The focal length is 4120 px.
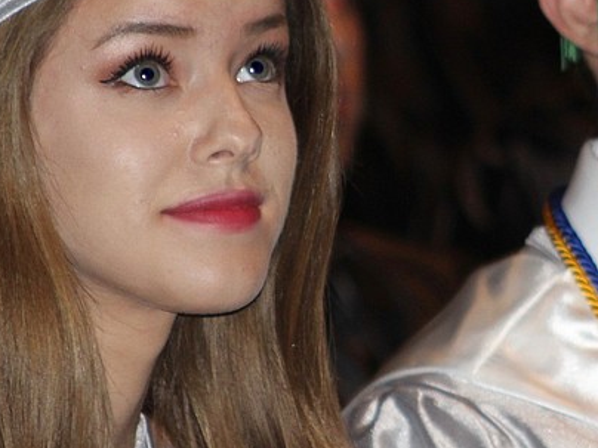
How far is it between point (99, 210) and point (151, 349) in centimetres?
31

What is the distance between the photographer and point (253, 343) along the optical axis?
4607 mm

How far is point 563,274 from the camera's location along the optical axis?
5.00 m

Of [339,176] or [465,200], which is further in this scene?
[465,200]

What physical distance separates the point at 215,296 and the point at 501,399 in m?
0.72

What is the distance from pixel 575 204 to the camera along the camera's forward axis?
5157mm

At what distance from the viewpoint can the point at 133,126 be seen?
4083 mm

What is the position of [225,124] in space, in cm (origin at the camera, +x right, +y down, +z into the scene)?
(-7, -10, 413)

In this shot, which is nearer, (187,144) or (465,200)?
(187,144)

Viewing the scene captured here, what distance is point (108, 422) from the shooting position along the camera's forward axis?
423cm

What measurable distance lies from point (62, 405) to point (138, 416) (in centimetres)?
35

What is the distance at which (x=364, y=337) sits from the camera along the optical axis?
7.21m

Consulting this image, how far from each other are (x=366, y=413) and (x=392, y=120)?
16.2ft

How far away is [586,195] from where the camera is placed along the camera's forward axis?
16.8 ft

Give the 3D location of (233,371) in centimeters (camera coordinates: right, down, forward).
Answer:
(-7, 17, 461)

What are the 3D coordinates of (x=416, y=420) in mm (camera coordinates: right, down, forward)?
(136, 227, 4756)

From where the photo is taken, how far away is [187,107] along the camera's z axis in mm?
4129

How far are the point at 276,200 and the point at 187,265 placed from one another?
0.20m

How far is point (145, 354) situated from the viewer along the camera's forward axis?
436 cm

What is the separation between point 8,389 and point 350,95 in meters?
3.18
